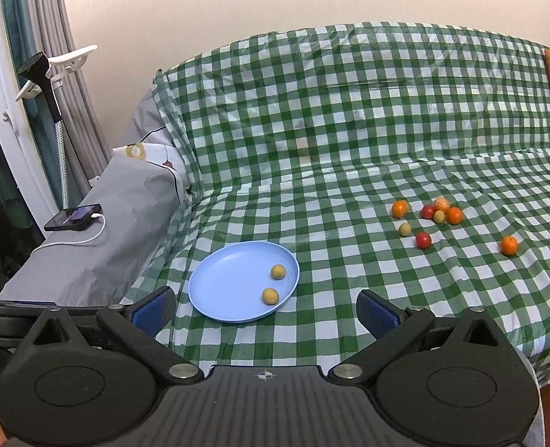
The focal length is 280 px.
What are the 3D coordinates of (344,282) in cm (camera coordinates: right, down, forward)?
(11.4, 9.8, 44.6)

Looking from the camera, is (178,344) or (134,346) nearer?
(134,346)

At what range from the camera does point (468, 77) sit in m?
0.63

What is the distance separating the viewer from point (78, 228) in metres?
0.44

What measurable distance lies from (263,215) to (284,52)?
0.47m

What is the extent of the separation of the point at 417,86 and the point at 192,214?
2.465 feet

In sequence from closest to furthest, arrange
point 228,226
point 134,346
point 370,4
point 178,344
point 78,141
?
point 134,346 → point 178,344 → point 228,226 → point 370,4 → point 78,141

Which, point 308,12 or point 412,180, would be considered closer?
point 412,180

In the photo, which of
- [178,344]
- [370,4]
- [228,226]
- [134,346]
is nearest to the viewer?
[134,346]

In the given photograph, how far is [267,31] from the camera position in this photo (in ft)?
2.58

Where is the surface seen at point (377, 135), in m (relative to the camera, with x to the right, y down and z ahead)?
(0.303, -0.260, 0.758)

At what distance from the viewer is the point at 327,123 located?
2.497 ft

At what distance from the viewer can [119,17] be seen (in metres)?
0.76

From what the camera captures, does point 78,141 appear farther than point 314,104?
Yes

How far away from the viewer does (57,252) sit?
15.38 inches

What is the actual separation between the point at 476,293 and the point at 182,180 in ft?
2.47

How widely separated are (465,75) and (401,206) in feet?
1.79

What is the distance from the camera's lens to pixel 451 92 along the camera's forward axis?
66.3 centimetres

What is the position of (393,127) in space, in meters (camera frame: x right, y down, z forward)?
(0.351, -0.283, 0.740)

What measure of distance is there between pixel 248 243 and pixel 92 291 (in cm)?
31.2

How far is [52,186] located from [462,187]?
139.3cm

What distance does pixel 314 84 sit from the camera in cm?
71.8

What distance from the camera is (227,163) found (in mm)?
822
